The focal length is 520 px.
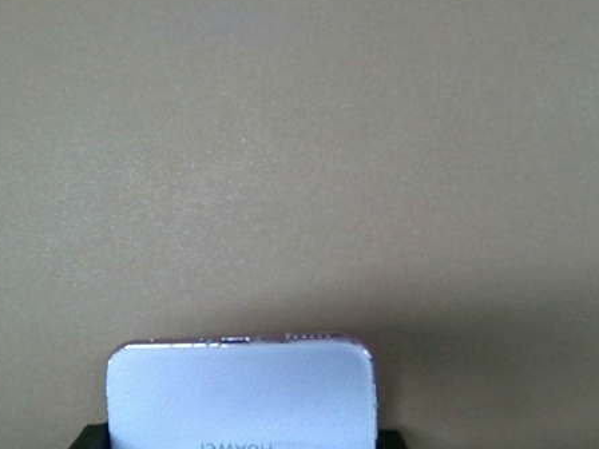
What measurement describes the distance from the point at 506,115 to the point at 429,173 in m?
0.028

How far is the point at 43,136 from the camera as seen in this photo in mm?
163

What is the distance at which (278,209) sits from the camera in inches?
6.24

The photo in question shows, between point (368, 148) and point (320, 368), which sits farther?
point (368, 148)

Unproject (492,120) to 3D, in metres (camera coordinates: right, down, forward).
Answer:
(0.058, -0.031, 0.159)

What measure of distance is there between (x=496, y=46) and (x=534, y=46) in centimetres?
1.1

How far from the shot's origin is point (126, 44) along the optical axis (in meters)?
0.165

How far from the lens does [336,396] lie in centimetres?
13.4

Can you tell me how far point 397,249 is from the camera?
6.15 inches

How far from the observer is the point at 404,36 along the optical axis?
162 mm

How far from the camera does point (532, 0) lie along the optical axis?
16.1 cm

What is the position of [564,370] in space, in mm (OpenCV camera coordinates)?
(78, 43, 151)

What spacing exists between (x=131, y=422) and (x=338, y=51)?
0.407 feet

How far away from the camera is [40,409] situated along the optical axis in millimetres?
156

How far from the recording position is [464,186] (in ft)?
0.516

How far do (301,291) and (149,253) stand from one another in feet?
0.160

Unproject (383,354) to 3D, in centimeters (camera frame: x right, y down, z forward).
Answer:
(2.5, 3.9, 15.4)

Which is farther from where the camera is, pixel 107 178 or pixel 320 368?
pixel 107 178

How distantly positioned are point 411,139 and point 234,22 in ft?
0.215

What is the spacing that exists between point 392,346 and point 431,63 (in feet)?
0.283
